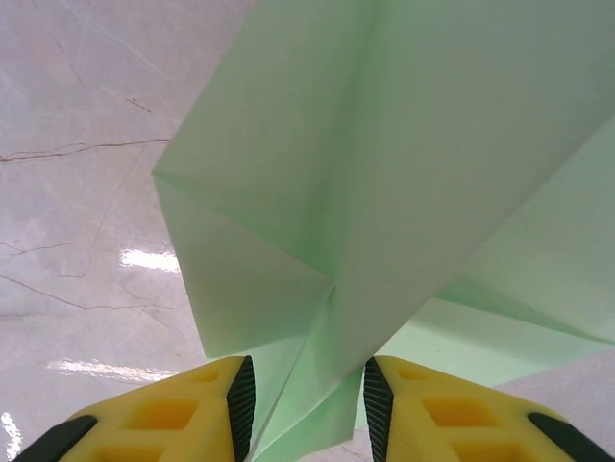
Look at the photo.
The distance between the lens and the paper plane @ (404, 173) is 10.1 cm.
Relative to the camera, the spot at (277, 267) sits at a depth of 11.6 cm.
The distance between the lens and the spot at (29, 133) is 10.2 cm.
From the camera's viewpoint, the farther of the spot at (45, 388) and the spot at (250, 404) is the spot at (45, 388).
